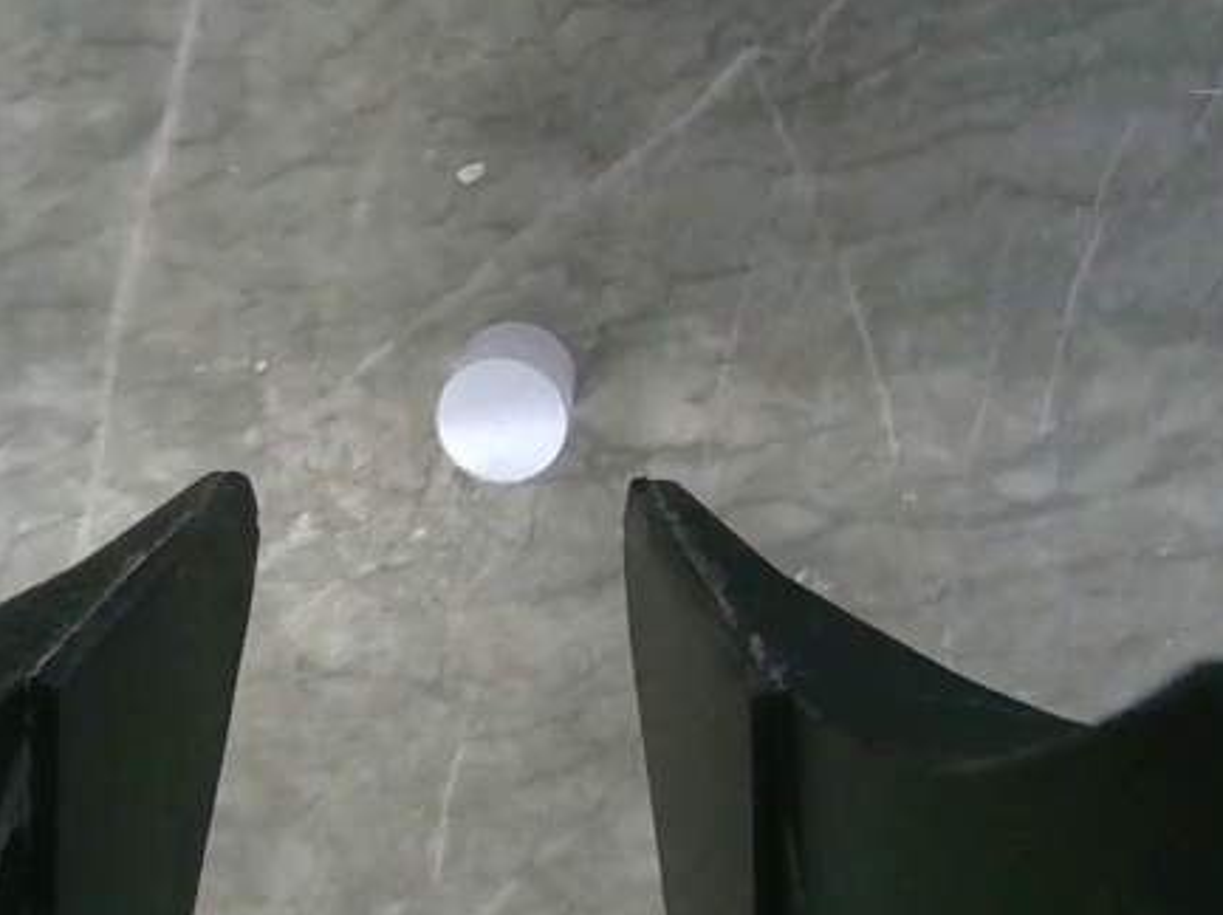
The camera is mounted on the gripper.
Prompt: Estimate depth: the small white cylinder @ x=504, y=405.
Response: 18.1 cm

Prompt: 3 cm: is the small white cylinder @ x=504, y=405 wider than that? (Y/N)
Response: N

